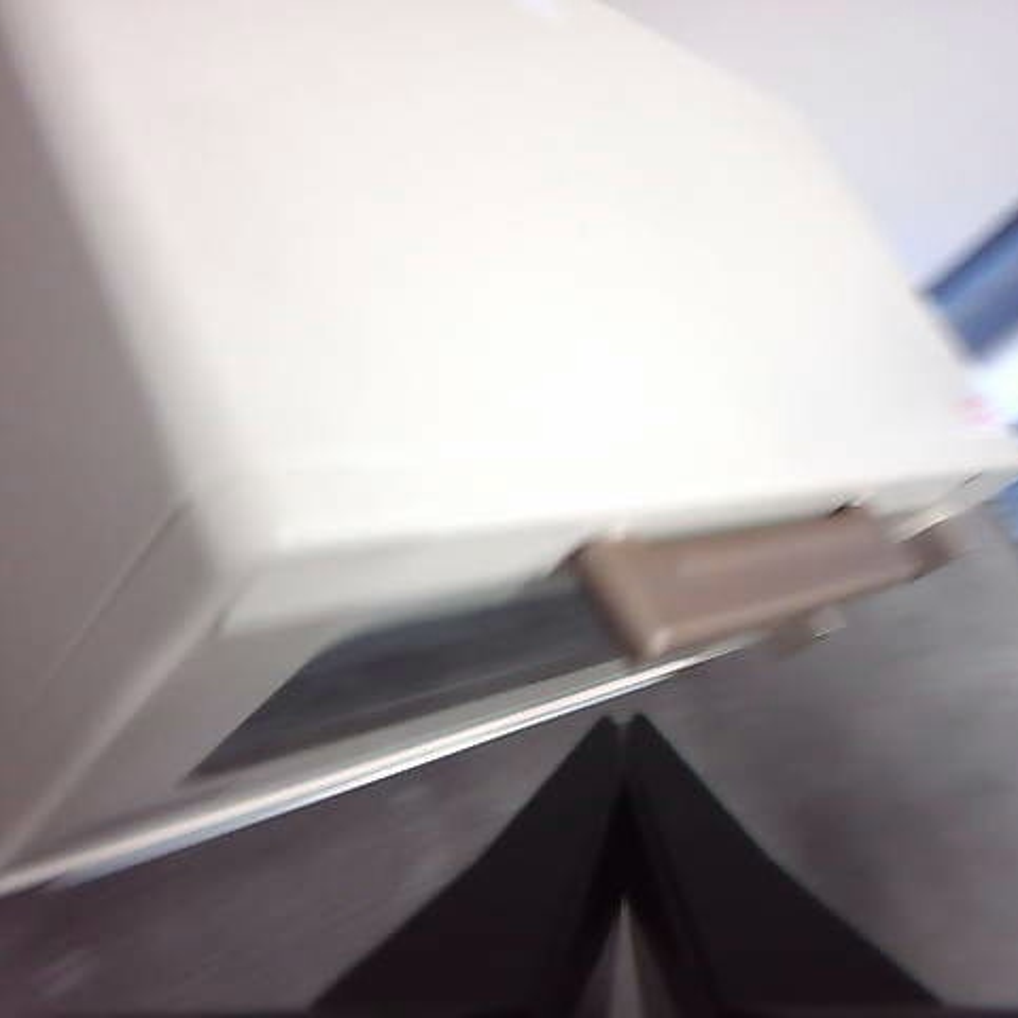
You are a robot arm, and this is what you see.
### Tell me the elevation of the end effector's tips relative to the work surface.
roughly 1.8 centimetres

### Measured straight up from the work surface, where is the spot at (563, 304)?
roughly 0.0 centimetres

